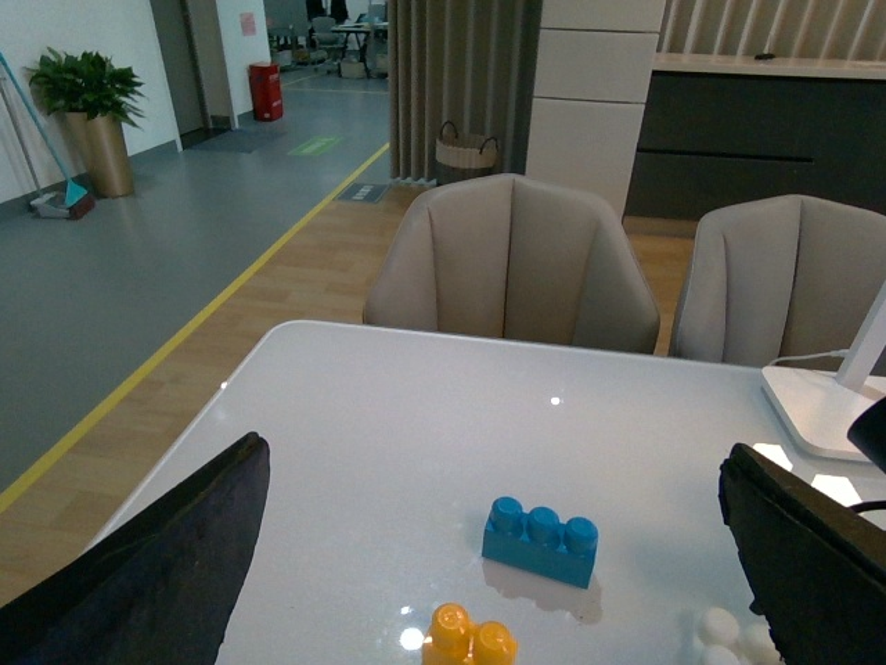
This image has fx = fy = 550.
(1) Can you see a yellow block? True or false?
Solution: true
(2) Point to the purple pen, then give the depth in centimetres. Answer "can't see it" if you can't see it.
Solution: can't see it
